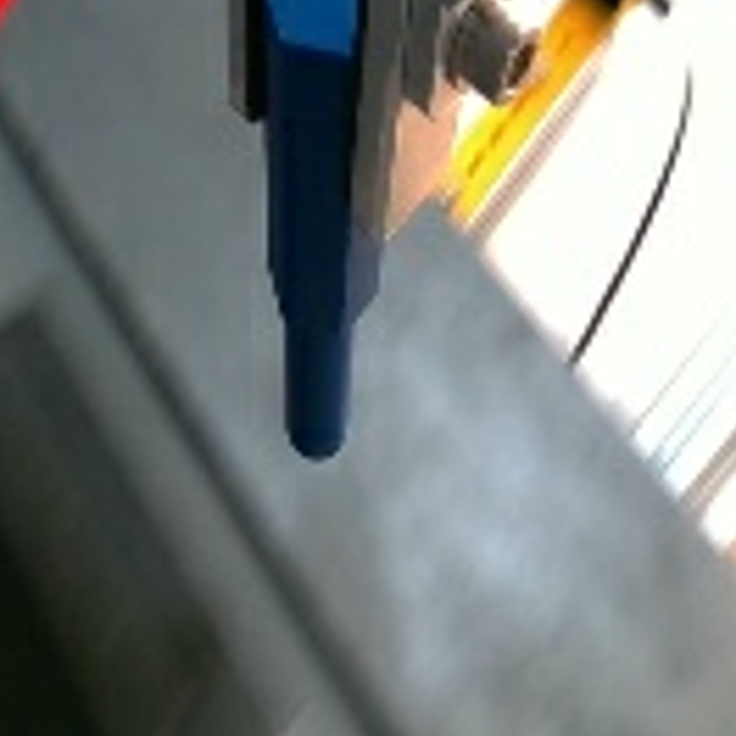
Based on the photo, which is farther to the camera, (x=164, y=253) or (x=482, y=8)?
(x=164, y=253)

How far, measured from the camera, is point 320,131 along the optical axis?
13.2 centimetres

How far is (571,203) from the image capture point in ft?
1.886

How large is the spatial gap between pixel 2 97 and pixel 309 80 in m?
0.394

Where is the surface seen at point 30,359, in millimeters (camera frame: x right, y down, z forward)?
(-97, -2, 243)

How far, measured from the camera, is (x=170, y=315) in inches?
16.78

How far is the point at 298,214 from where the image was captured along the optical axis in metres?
0.143

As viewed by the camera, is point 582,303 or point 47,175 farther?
point 582,303

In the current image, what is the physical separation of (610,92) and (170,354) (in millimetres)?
325

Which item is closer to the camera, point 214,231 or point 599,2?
point 214,231

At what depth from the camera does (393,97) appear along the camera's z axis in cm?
11.4

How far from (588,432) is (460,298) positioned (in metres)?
0.085

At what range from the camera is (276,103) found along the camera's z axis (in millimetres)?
131

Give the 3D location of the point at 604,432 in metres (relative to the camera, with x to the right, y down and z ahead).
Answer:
(0.123, 0.024, 0.473)

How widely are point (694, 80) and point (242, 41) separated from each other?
490 millimetres

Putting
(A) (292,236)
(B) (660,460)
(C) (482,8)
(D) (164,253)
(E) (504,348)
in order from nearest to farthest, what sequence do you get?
(C) (482,8) → (A) (292,236) → (D) (164,253) → (E) (504,348) → (B) (660,460)

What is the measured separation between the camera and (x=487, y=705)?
38.2cm

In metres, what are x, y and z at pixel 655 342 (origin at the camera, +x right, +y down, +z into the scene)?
(0.173, -0.012, 0.549)

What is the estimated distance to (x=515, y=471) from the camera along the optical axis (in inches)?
17.48

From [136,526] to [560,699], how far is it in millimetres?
231

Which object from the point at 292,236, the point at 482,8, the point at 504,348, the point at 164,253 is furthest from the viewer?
the point at 504,348

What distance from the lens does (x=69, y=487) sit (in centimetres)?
22.9

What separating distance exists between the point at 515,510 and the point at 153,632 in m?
0.248
